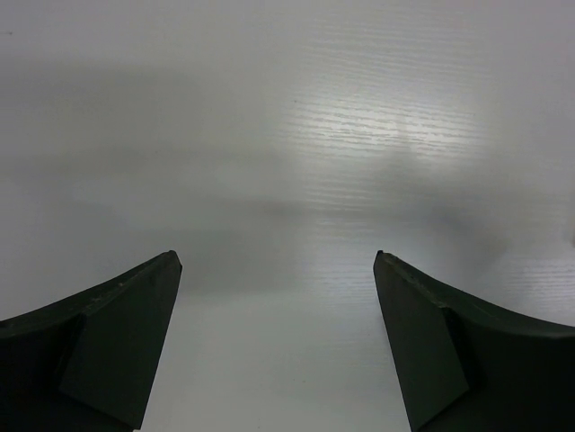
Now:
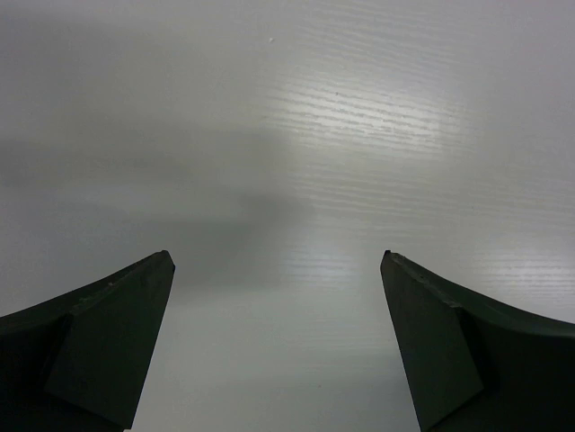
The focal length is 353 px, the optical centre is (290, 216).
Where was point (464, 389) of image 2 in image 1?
on the gripper
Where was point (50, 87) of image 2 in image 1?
[42, 110]
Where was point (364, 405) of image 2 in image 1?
[350, 401]
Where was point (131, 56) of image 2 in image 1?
[109, 79]
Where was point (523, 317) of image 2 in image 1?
on the gripper
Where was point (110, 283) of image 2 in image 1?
on the gripper
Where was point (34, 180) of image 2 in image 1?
[31, 191]
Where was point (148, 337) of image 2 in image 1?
on the gripper
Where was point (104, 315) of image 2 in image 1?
on the gripper
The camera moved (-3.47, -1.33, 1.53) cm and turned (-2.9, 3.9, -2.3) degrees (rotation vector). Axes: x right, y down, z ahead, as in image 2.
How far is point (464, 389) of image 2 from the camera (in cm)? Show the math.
Match in image 1: it moves with the camera, so can't triangulate
Depth by eye ≈ 8.1 cm
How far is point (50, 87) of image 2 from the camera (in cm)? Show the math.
Match in image 1: (42, 110)
Lens distortion: small
Without the rotation = (42, 110) rotated by (2.9, -3.9, 2.3) degrees = (4, 73)
Parallax in x = 4 − 50 = -46 px
Pixels from centre = 4 − 290 = -286 px
Depth = (focal length × move right − pixels from centre × move ahead) ÷ parallax = (353 × (-3.47) − (-286) × 1.53) ÷ (-46) = (-1224.91 − (-437.58)) ÷ (-46) = -787.33 ÷ (-46) = 17.1 cm
